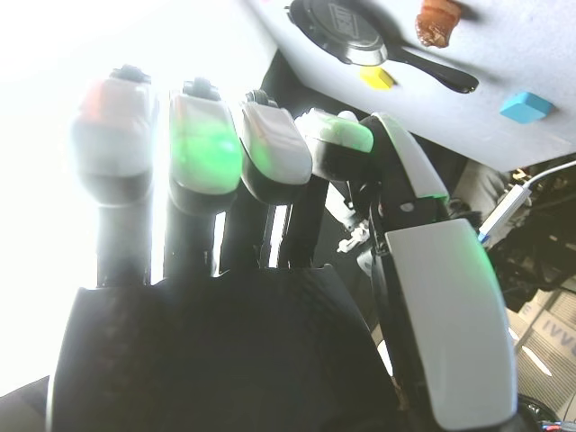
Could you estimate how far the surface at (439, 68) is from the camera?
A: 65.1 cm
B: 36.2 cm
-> B: 36.2 cm
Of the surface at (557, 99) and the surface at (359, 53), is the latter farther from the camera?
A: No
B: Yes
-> B: Yes
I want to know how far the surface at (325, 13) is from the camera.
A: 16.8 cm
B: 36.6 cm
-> B: 36.6 cm
